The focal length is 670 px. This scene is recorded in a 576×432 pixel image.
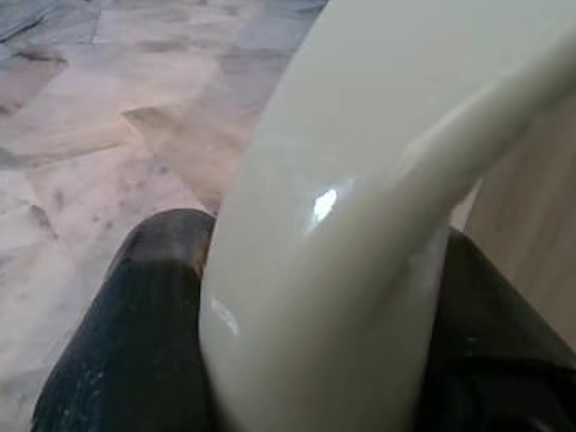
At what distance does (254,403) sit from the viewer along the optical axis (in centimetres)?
5.9

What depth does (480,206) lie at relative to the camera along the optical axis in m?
0.65

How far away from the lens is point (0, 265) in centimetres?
114.3

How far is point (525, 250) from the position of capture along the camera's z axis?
0.66m

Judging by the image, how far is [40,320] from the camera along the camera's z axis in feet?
3.45

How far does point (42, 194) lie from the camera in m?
1.32
